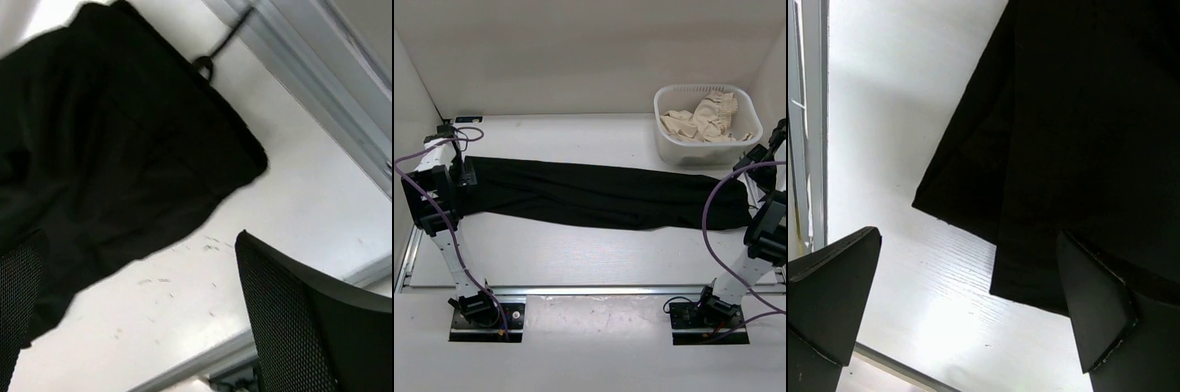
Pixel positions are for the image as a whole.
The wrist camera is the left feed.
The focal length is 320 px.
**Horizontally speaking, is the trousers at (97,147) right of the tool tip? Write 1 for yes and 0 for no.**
0

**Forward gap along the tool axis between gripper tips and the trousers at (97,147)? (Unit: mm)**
Looks like 100 mm.

